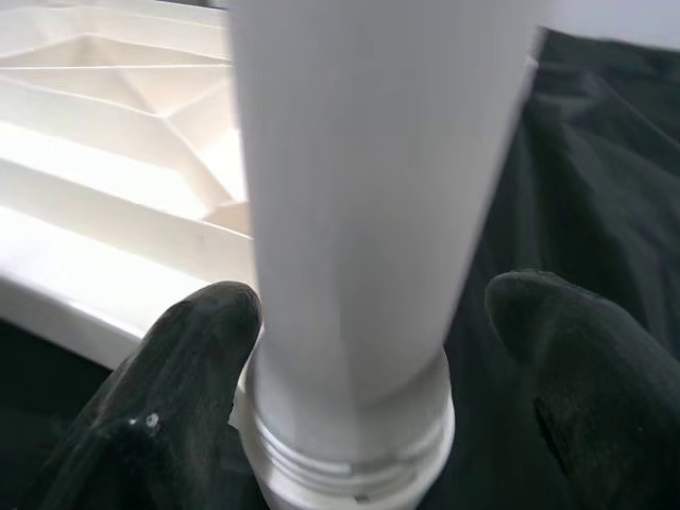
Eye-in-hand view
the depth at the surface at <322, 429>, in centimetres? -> Maybe 9.4 centimetres.
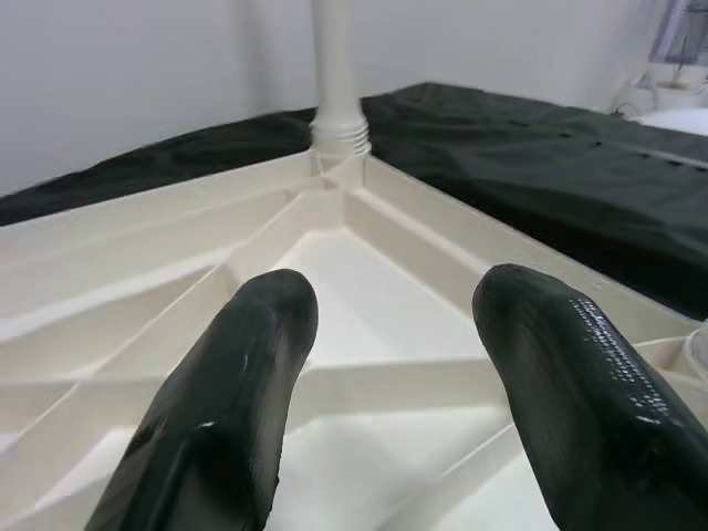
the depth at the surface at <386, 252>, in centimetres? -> Maybe 28.9 centimetres.
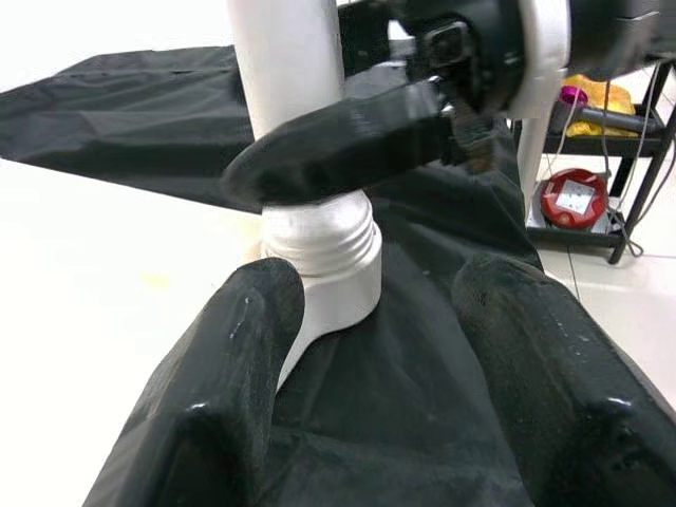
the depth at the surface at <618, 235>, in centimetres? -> Maybe 103.9 centimetres.
